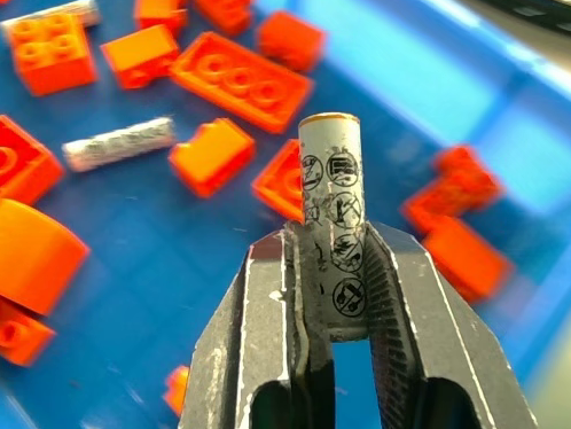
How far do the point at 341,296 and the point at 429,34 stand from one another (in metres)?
0.14

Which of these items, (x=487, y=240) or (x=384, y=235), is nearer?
(x=384, y=235)

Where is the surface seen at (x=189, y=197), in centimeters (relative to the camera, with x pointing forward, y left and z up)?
(20.1, 4.2, 0.7)

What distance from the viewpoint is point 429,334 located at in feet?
0.20

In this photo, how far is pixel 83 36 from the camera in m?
0.23

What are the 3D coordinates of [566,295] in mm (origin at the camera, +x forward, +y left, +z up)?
(135, -83, -24)

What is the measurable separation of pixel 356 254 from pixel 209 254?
11.0 cm

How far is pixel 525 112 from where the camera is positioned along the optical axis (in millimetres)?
180

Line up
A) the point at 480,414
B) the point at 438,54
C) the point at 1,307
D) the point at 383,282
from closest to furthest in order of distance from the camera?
the point at 480,414
the point at 383,282
the point at 1,307
the point at 438,54

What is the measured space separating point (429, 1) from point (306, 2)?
6.7 cm

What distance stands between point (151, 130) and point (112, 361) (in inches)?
3.80

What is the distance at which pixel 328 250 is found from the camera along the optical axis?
0.09 meters

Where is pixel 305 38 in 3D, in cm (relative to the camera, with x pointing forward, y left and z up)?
(22.1, -1.0, 8.8)

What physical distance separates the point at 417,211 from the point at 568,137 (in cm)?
6.3

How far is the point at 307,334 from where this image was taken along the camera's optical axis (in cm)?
6.7

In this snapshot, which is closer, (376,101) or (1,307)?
(1,307)

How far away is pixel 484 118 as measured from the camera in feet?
0.64

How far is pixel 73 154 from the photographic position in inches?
7.51

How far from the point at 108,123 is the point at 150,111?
2.1 centimetres

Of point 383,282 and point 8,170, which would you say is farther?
point 8,170

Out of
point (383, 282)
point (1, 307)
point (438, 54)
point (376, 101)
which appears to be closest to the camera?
point (383, 282)

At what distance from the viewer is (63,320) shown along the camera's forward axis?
0.581 feet

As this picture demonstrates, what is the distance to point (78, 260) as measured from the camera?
0.596ft
